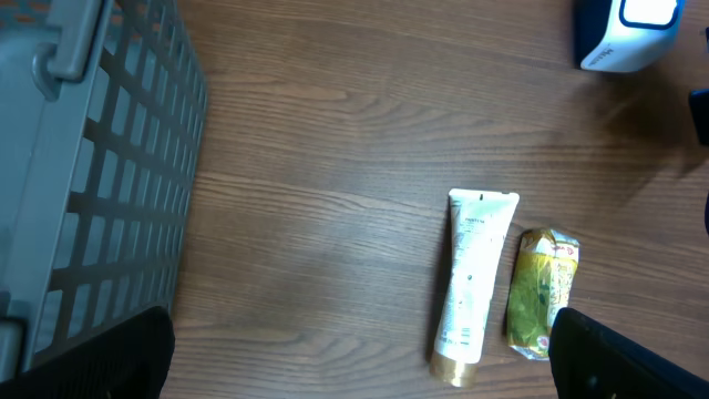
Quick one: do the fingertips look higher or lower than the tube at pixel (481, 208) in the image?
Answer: In the image, the fingertips appear lower than the tube at pixel (481, 208).
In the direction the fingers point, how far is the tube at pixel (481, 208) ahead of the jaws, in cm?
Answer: 28.5 centimetres ahead.
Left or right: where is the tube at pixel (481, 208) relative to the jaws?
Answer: My answer: right.
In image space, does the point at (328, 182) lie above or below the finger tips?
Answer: In the picture, the point at (328, 182) is above the finger tips.
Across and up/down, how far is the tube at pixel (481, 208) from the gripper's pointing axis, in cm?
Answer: You'd move 13.9 centimetres right and 11.2 centimetres down.
